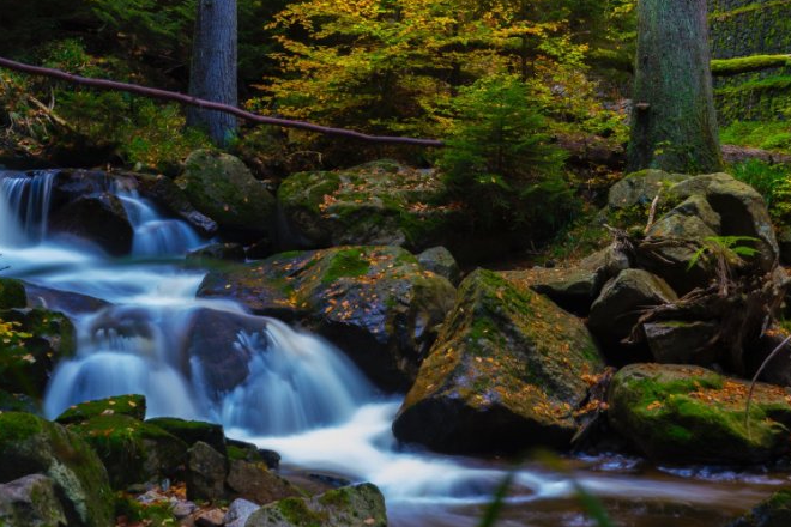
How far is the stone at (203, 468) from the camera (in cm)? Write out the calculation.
Edge pixels: (204, 441), (204, 501)
True size ≈ 33.7 cm
Size in pixels = 501 − 441 = 60 px
Focal length ≈ 840 px
Distance = focal length × true size / size in pixels = 840 × 33.7 / 60 = 471.8 cm
